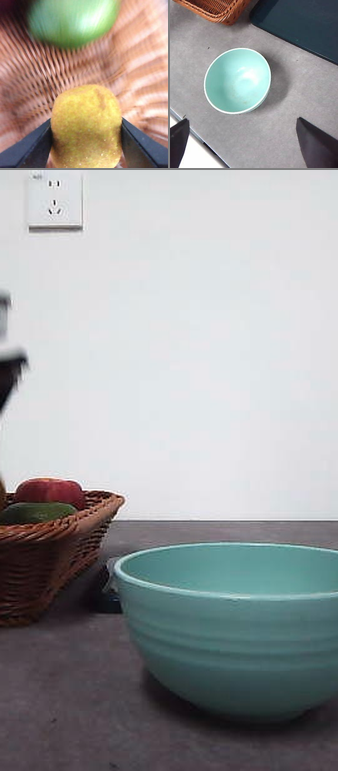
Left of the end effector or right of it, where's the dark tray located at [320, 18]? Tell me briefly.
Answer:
The answer is right.
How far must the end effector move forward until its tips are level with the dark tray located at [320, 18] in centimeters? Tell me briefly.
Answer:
Approx. 29.0 cm.
